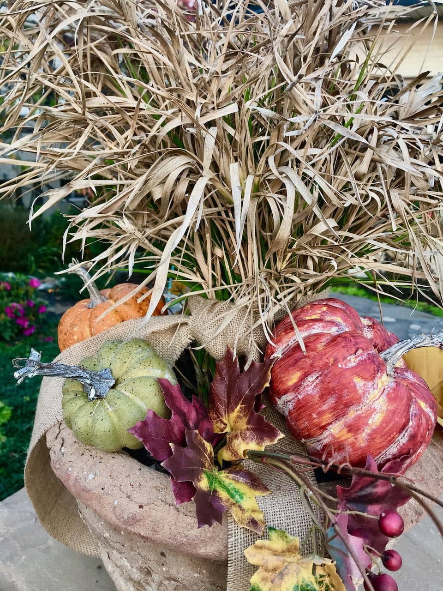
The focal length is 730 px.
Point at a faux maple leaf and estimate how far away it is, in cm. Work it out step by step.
Location: (174, 431)
Opposite edges: (175, 386), (177, 504)
Size in the image = √((177 − 175)² + (504 − 386)²) = 118 px
Actual size ≈ 11.6 cm
Distance = focal length × actual size ÷ size in the image = 730 × 11.6 ÷ 118 = 71.8 cm
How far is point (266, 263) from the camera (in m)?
0.747
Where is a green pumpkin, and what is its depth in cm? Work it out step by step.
Location: (119, 398)
Opposite edges: (80, 440), (153, 350)
Size in the image = √((153 − 80)² + (440 − 350)²) = 116 px
Actual size ≈ 12.2 cm
Distance = focal length × actual size ÷ size in the image = 730 × 12.2 ÷ 116 = 76.8 cm
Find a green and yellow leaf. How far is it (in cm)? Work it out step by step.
Location: (217, 485)
Opposite edges: (172, 444), (263, 527)
Size in the image = √((263 − 172)² + (527 − 444)²) = 123 px
Actual size ≈ 11.5 cm
Distance = focal length × actual size ÷ size in the image = 730 × 11.5 ÷ 123 = 68.3 cm
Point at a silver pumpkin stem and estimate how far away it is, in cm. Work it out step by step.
Location: (61, 370)
Opposite edges: (12, 362), (113, 385)
Size in the image = √((113 − 12)² + (385 − 362)²) = 104 px
Actual size ≈ 10.6 cm
Distance = focal length × actual size ÷ size in the image = 730 × 10.6 ÷ 104 = 74.4 cm
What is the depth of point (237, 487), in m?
0.690
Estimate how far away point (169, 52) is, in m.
0.713
